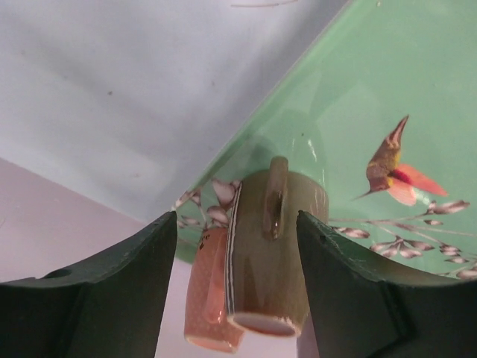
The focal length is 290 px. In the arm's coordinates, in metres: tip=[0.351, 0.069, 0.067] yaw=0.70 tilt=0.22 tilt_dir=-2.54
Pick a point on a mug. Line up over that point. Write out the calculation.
Mug: at (265, 292)
Going straight down, the gripper lands at: (254, 152)
Offset right in the image ≈ 0.021 m
Offset up in the image ≈ -0.025 m
Image right, in the arm's axes = (cos(yaw), sin(yaw)) = (cos(0.70), sin(0.70)) = (0.765, 0.644)
Image up, in the arm's axes = (-sin(yaw), cos(yaw)) = (-0.644, 0.765)
Move = offset right × image right + offset up × image up = 0.021 × (0.765, 0.644) + (-0.025) × (-0.644, 0.765) = (0.032, -0.006) m
Target = tip + move = (0.351, 0.069) + (0.032, -0.006) = (0.383, 0.063) m
Distance to move = √(0.032² + (-0.006)²) = 0.033 m
Lined up before the move (within 0.02 m)? 0.033 ≥ 0.02, so no
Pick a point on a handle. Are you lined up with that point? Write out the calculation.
Handle: at (276, 190)
Going straight down, the gripper lands at: (254, 152)
Offset right in the image ≈ 0.017 m
Offset up in the image ≈ 0.000 m
Image right, in the arm's axes = (cos(yaw), sin(yaw)) = (cos(0.70), sin(0.70)) = (0.765, 0.644)
Image up, in the arm's axes = (-sin(yaw), cos(yaw)) = (-0.644, 0.765)
Move = offset right × image right + offset up × image up = 0.017 × (0.765, 0.644) + 0.000 × (-0.644, 0.765) = (0.013, 0.011) m
Target = tip + move = (0.351, 0.069) + (0.013, 0.011) = (0.364, 0.080) m
Distance to move = √(0.013² + 0.011²) = 0.017 m
Lined up (within 0.02 m)? 0.017 < 0.02, so yes
